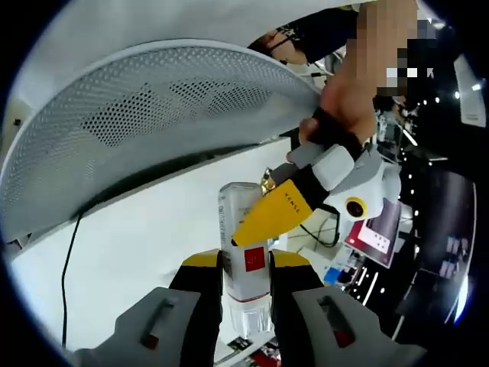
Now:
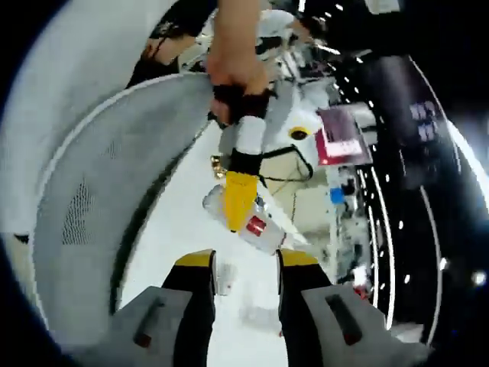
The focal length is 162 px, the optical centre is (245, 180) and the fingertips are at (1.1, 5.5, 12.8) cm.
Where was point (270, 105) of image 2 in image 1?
[363, 158]
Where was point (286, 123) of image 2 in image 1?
[356, 188]
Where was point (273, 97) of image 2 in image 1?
[368, 153]
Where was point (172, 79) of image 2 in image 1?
[288, 72]
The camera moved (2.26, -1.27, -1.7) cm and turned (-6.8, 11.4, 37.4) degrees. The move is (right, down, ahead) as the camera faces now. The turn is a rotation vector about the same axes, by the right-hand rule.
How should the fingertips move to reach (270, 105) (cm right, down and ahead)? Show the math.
In image 1: (363, 158)
Lens distortion: too large to triangulate
Depth ≈ 14.6 cm
Right of the camera ≈ 2.5 cm
Down from the camera ≈ -7.4 cm
Offset = (right, down, depth) − fingertips = (2.5, -7.4, 14.6) − (1.1, 5.5, 12.8) = (1.4, -12.9, 1.8) cm
Would closing now pinch that exact spot? no
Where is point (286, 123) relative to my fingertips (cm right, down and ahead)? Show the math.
In image 1: (356, 188)
Lens distortion: too large to triangulate
Depth ≈ 17.1 cm
Right of the camera ≈ 4.6 cm
Down from the camera ≈ -6.4 cm
Offset = (right, down, depth) − fingertips = (4.6, -6.4, 17.1) − (1.1, 5.5, 12.8) = (3.5, -11.9, 4.3) cm
Would closing now pinch that exact spot? no
